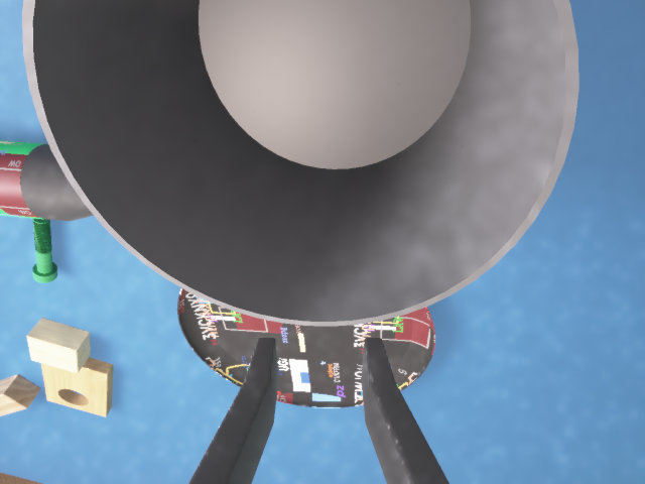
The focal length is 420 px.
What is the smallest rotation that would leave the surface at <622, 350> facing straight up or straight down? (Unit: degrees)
0°.
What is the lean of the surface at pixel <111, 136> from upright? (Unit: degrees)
1°.
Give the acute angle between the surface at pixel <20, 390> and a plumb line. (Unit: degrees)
0°.
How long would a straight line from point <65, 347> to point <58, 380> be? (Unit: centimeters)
8.3 cm.
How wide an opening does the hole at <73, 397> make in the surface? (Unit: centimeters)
3.1 cm.
